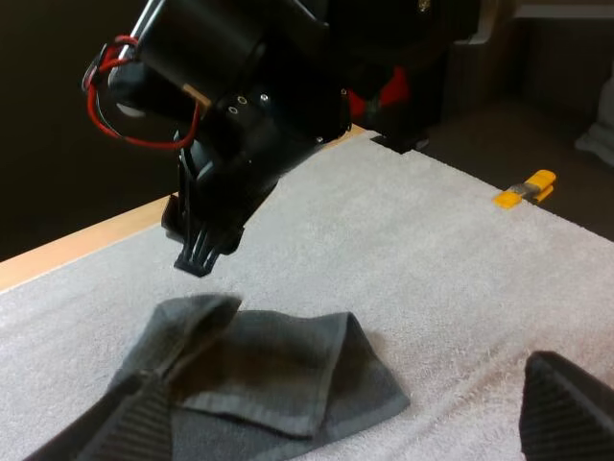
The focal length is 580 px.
For this photo, is the surface at x=367, y=205 or the surface at x=561, y=343 closer to the camera?
[1] the surface at x=561, y=343 [2] the surface at x=367, y=205
[1] the surface at x=561, y=343
At what distance from the camera does the surface at x=97, y=302 appear?
[1] 2380 millimeters [2] 302 millimeters [3] 601 millimeters [4] 1196 millimeters
[3] 601 millimeters
From the camera, how far is the surface at x=339, y=253?
[1] 1291 millimeters [2] 171 millimeters [3] 659 millimeters [4] 336 millimeters
[3] 659 millimeters
What's the distance from my viewpoint to the surface at x=85, y=247?
[1] 2171 millimeters [2] 675 millimeters [3] 1211 millimeters
[2] 675 millimeters
Is it the case that the surface at x=102, y=318 lies farther from the camera than the surface at x=355, y=241?
[1] Yes [2] No
[2] No
I want to know how far the surface at x=102, y=318 is from the surface at x=367, y=205.
[1] 501 millimeters [2] 347 millimeters [3] 240 millimeters [4] 725 millimeters
[2] 347 millimeters
